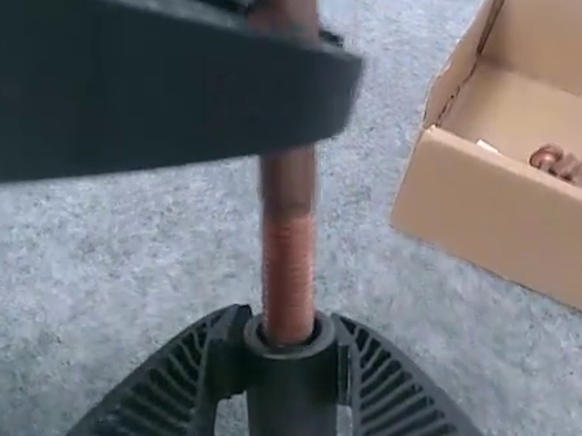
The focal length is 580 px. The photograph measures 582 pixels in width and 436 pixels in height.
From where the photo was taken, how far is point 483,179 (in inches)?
10.14

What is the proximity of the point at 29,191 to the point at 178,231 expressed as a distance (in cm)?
7.5

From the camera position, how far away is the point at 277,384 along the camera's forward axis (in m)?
0.116

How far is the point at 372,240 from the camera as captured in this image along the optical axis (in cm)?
30.0

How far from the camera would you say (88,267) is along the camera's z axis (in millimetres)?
272

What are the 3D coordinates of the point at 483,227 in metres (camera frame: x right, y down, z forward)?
(0.093, 0.005, 0.277)

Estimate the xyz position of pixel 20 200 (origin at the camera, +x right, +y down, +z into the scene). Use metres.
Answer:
(-0.130, -0.008, 0.291)

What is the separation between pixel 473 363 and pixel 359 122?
6.36 inches

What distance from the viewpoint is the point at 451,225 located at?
0.285 m

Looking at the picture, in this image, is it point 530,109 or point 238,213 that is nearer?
point 238,213

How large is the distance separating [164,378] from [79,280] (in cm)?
17.9

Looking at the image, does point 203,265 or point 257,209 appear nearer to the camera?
point 203,265

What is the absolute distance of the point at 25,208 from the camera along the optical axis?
0.288m

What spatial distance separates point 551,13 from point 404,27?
0.329 feet

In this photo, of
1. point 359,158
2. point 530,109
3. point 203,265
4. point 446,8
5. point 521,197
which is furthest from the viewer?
point 446,8

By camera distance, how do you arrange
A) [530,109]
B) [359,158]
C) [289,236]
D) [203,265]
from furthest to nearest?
[530,109] → [359,158] → [203,265] → [289,236]

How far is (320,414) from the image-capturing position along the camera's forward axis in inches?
4.79

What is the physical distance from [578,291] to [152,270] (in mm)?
204

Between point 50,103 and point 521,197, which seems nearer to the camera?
point 50,103

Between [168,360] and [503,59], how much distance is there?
14.41 inches

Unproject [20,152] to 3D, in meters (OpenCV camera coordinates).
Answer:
(-0.026, -0.006, 0.059)

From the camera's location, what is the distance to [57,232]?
0.281 metres

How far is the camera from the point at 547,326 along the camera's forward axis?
28.0 cm
